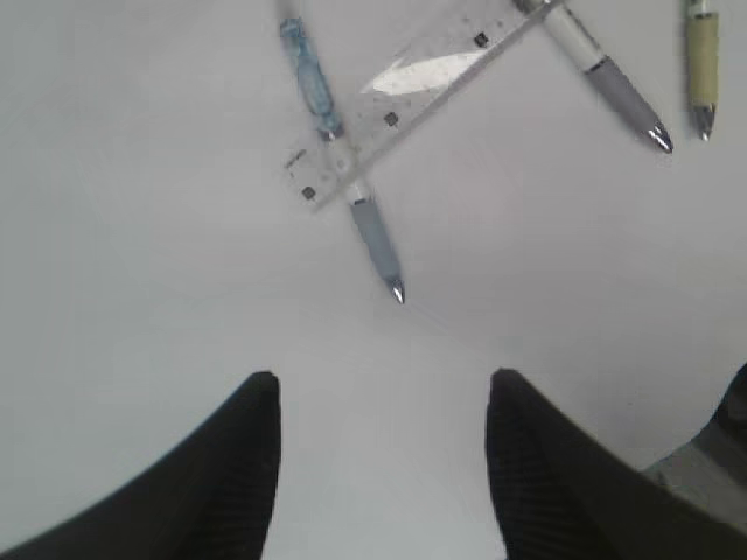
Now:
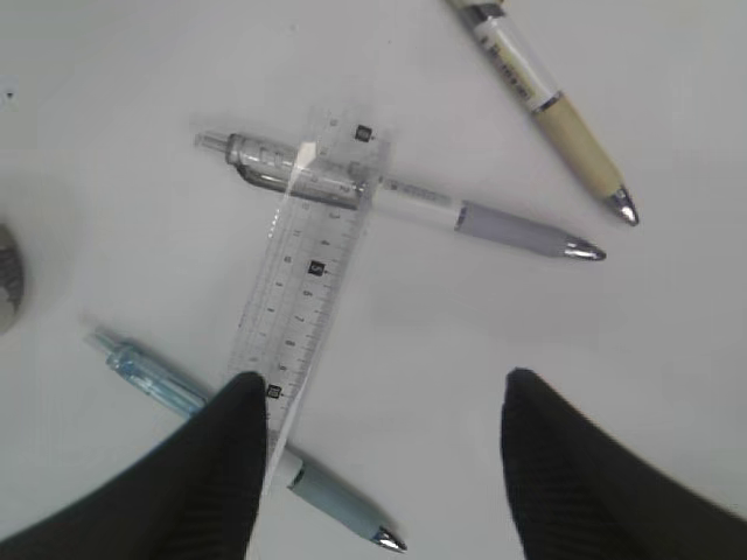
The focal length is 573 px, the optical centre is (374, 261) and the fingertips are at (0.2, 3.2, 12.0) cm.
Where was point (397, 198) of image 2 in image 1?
[565, 23]
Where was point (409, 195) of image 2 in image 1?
[575, 25]
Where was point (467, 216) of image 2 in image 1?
[602, 67]
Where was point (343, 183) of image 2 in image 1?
out of view
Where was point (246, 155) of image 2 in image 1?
out of view
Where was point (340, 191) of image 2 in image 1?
out of view
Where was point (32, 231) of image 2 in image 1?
out of view
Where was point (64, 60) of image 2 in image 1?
out of view
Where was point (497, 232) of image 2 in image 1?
[616, 90]
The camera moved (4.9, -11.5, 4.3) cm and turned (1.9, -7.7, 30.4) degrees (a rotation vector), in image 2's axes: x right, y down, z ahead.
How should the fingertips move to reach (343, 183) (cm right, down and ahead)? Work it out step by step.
Match in image 1: out of view, so can't triangulate
Depth ≈ 19.7 cm
Right of the camera = (x - centre x) · depth / focal length = (343 - 374) · 19.7 / 573 = -1.1 cm
Down from the camera = (y - centre y) · depth / focal length = (183 - 261) · 19.7 / 573 = -2.7 cm
From the fingertips = (right, down, depth) - fingertips = (-1.1, -2.7, 19.7) - (0.2, 3.2, 12.0) = (-1.3, -5.9, 7.7) cm
Would the fingertips close on that exact spot? no
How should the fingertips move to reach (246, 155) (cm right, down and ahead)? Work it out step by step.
Match in image 1: out of view, so can't triangulate
Depth ≈ 19.6 cm
Right of the camera = (x - centre x) · depth / focal length = (246 - 374) · 19.6 / 573 = -4.4 cm
Down from the camera = (y - centre y) · depth / focal length = (155 - 261) · 19.6 / 573 = -3.6 cm
From the fingertips = (right, down, depth) - fingertips = (-4.4, -3.6, 19.6) - (0.2, 3.2, 12.0) = (-4.6, -6.8, 7.6) cm
Would the fingertips close on that exact spot? no
